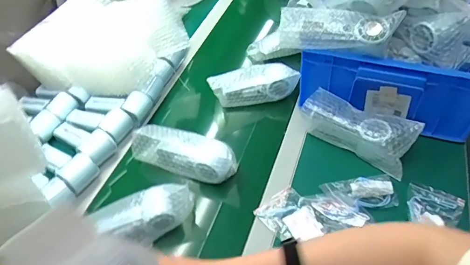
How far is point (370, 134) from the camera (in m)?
0.667
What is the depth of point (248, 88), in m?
0.786
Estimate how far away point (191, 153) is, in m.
0.662
